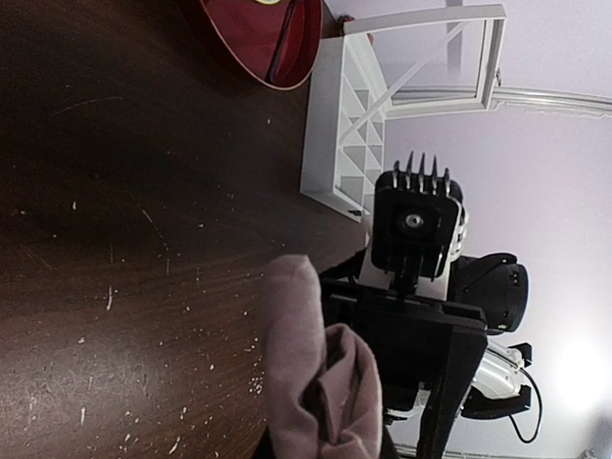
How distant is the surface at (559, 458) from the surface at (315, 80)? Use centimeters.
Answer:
about 113.3 cm
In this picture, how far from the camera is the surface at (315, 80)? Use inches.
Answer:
about 18.9 in
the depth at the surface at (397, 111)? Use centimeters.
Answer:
about 76.0 cm
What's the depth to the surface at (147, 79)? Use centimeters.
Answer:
about 21.4 cm
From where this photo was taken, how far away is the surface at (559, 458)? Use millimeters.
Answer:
about 637 mm
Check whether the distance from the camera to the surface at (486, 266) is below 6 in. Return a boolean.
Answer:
false
